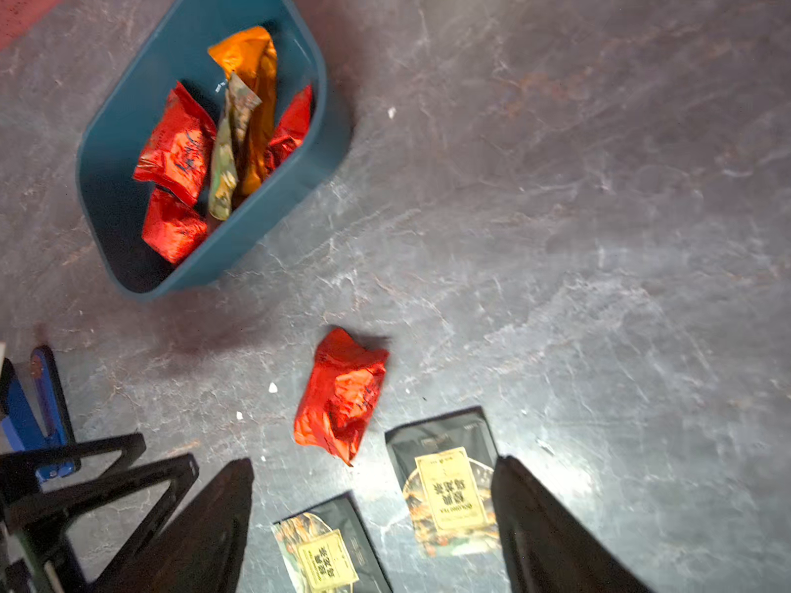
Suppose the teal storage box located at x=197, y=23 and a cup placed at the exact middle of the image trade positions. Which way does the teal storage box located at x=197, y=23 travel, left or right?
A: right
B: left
A: right
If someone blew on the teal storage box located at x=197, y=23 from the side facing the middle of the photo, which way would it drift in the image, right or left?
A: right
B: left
B: left
